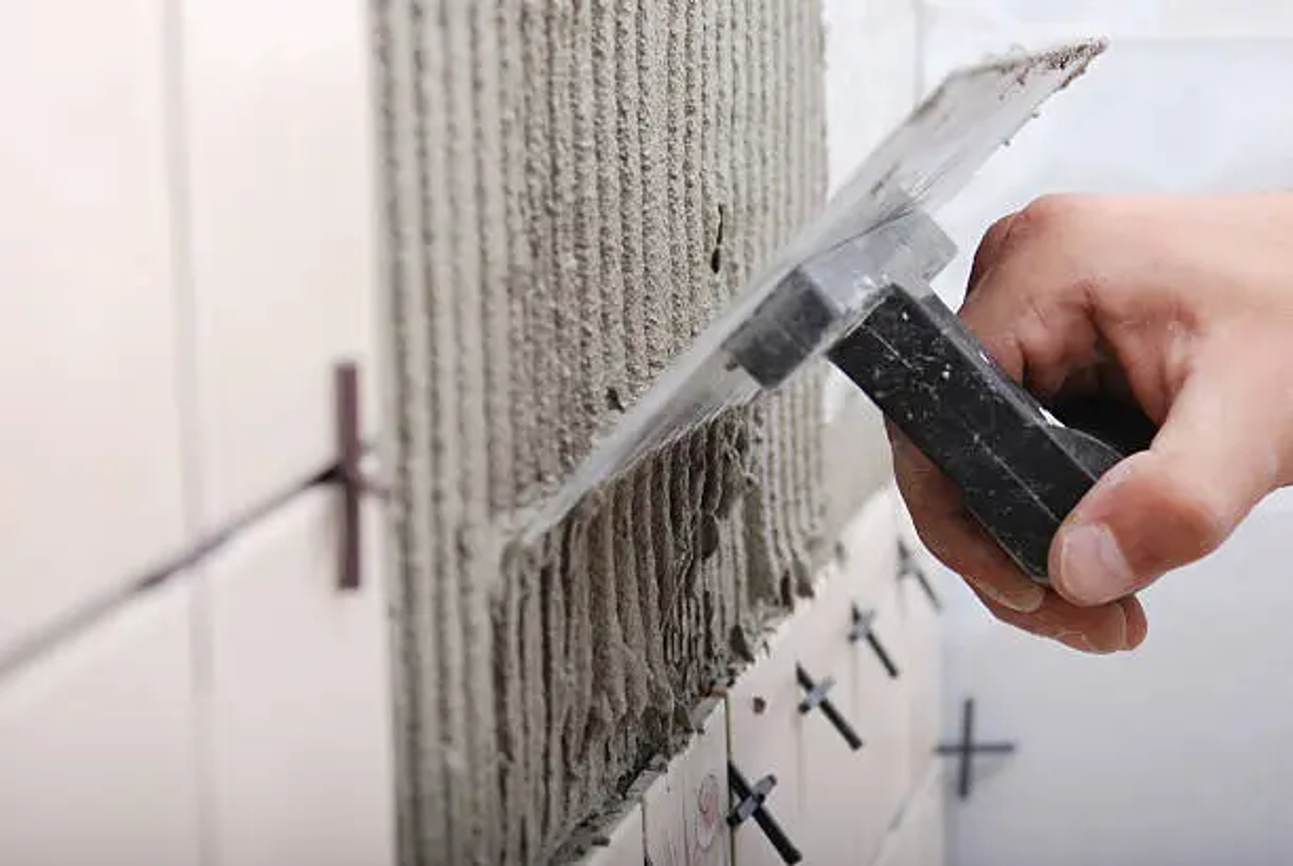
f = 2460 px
Who is nearer to the camera, pixel (20, 176) or the black handle at (987, 421)?

It's pixel (20, 176).

Depth estimate for the trowel at (898, 328), please. Report lengths in centimeters.

That's 48.5 cm.

If you stretched a string from the notched trowel blade at (869, 265) straight to the trowel at (898, 328), how long would it be, in centimeters?

They're about 1.6 cm apart.

